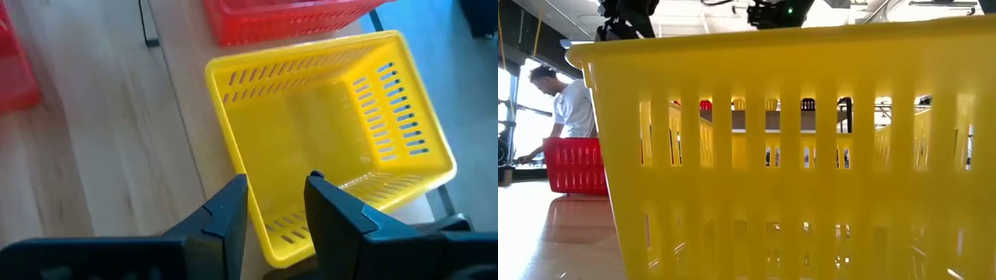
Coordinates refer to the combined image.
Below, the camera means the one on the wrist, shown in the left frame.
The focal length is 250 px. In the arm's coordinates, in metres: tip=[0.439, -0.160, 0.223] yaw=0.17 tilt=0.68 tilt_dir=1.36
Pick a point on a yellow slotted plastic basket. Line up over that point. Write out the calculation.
Yellow slotted plastic basket: at (331, 136)
Going straight down, the gripper lands at: (208, 199)
Error right in the image ≈ 0.085 m
Error up in the image ≈ 0.051 m
Image right, in the arm's axes = (cos(yaw), sin(yaw)) = (cos(0.17), sin(0.17)) = (0.986, 0.169)
Image up, in the arm's axes = (-sin(yaw), cos(yaw)) = (-0.169, 0.986)
Move = error right × image right + error up × image up = 0.085 × (0.986, 0.169) + 0.051 × (-0.169, 0.986) = (0.075, 0.065) m
Goal = tip + move = (0.439, -0.160) + (0.075, 0.065) = (0.514, -0.095) m
Length of the move = √(0.075² + 0.065²) = 0.099 m
Lined up before moving (within 0.02 m)? 0.099 ≥ 0.02, so no
